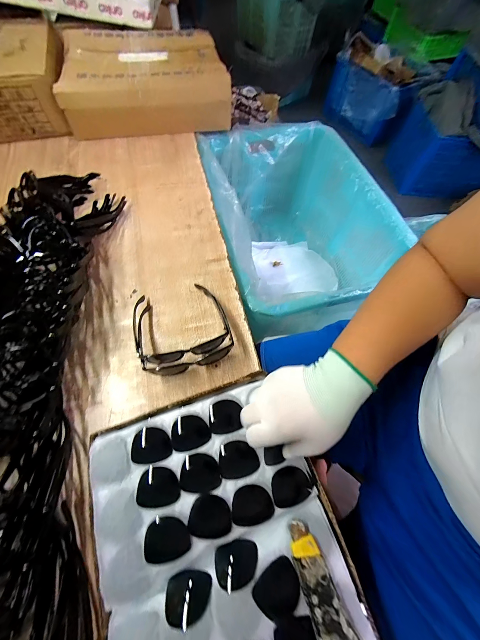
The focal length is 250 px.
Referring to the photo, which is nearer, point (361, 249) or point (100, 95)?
point (100, 95)

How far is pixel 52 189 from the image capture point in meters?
0.577

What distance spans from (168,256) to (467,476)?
567mm

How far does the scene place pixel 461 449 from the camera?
25.0cm

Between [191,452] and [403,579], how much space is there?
1.066 feet

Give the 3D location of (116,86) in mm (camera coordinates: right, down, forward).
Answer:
(-317, -597, 643)

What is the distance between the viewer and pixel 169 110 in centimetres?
70.4

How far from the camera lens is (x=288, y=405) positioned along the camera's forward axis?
0.919 feet

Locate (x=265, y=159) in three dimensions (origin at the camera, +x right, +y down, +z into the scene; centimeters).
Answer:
(8.7, -55.6, 87.1)

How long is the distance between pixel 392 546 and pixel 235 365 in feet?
1.107

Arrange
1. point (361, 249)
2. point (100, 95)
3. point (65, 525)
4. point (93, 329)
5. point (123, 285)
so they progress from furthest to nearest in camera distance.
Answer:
point (361, 249) > point (100, 95) > point (123, 285) > point (93, 329) > point (65, 525)

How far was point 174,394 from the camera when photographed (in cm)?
41.8

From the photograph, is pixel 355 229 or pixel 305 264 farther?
pixel 305 264

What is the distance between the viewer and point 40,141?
2.292ft

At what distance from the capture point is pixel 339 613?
26.5 centimetres

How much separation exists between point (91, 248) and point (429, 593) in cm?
75.7

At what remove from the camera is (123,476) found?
1.070 ft

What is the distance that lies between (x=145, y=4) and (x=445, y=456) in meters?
1.243

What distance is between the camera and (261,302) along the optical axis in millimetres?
537

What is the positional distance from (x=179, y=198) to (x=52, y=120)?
413 millimetres

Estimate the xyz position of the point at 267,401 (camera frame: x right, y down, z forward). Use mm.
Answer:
(32, 95, 293)

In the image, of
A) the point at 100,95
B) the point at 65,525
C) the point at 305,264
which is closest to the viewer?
the point at 65,525

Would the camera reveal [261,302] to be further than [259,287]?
No
